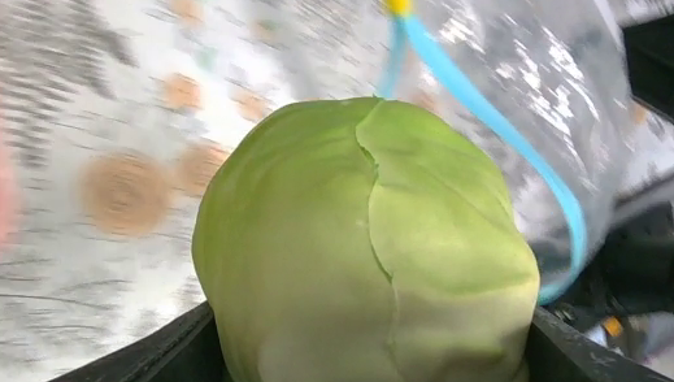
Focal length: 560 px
Q: Is the surface at (425, 5) or is the surface at (240, 283) the farther one from the camera?
A: The surface at (425, 5)
Q: The surface at (148, 318) vs the surface at (596, 172): is the first one farther from the camera?
A: Nope
Q: Give me the range from the camera to the surface at (664, 90). (in cm)
A: Approximately 31 cm
Q: I'd like the distance from the camera to the surface at (137, 285). (in cm)
A: Approximately 27 cm
Q: What is the true 3D distance from the surface at (148, 318) to the surface at (425, 5) in cm?
A: Approximately 25 cm
Q: How far is the surface at (508, 211) from me, looking through this camera in cm?
A: Approximately 12 cm
